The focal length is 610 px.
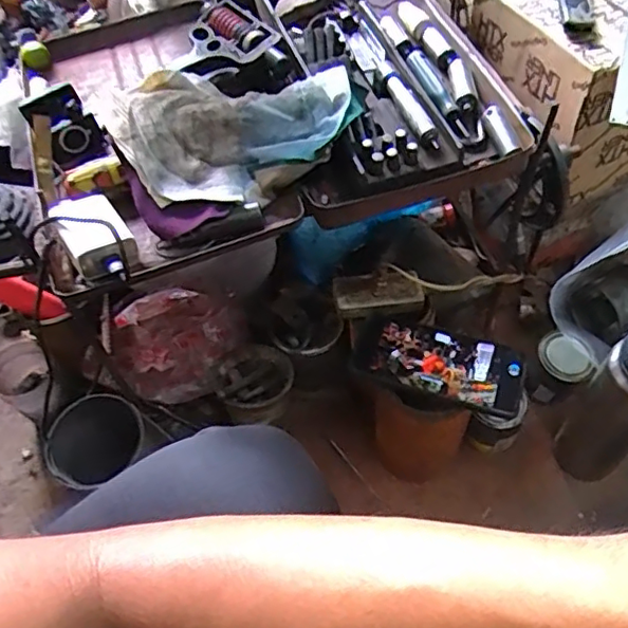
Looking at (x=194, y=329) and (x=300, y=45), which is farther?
(x=194, y=329)

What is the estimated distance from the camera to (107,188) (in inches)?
21.33

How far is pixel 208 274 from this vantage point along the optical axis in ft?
2.511

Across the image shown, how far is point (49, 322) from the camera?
73.7cm

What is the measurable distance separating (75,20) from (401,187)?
1.742ft

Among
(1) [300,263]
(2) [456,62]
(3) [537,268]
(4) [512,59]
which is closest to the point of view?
(2) [456,62]

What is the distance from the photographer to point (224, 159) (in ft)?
1.704

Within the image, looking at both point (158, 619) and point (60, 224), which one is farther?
point (60, 224)

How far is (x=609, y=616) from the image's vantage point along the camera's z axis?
19.6 centimetres

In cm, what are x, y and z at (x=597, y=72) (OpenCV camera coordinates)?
(28.4, -24.1, 59.7)

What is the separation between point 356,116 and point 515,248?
1.031 ft

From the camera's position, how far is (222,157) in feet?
1.704

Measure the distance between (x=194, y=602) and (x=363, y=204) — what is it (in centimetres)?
34.4

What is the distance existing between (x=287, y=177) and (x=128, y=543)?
1.095 ft

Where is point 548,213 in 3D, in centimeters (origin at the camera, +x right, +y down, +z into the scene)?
(26.4, -11.3, 67.2)

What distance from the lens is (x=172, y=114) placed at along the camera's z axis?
0.524 m

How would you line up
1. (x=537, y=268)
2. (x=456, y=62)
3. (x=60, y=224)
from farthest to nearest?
(x=537, y=268), (x=456, y=62), (x=60, y=224)

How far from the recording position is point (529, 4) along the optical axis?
0.662 m

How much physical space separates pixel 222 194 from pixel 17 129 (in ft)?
1.047

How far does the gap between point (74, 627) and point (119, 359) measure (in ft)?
1.832

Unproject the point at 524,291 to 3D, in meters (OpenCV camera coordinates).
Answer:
(0.297, -0.032, 0.837)

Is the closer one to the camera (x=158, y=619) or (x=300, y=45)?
(x=158, y=619)

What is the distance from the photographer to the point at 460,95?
565 millimetres
